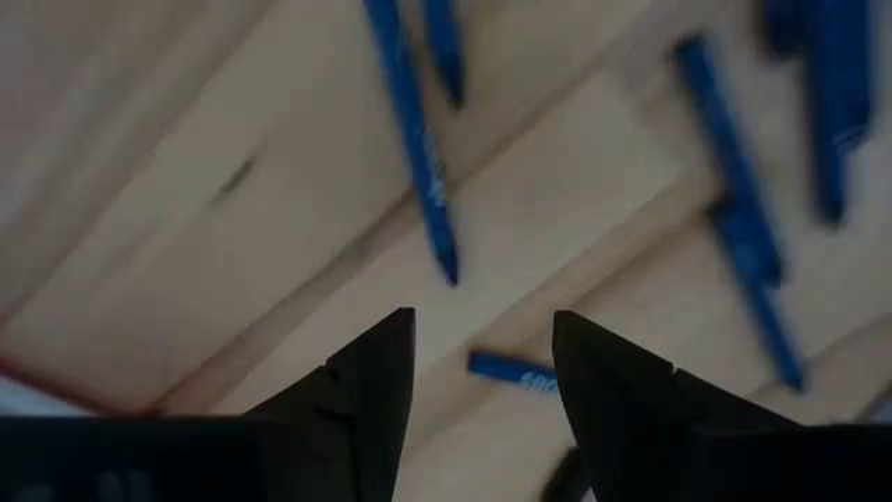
**How far away along the pointing direction is the blue pen at pixel [423, 155] from the gripper fingertips? Use centimeters.**
3.5 cm along the approach axis.

**sideways move needed to align with the blue pen at pixel [423, 155]? Use centimeters.**
1.8 cm to the left to line up with the blue pen at pixel [423, 155].

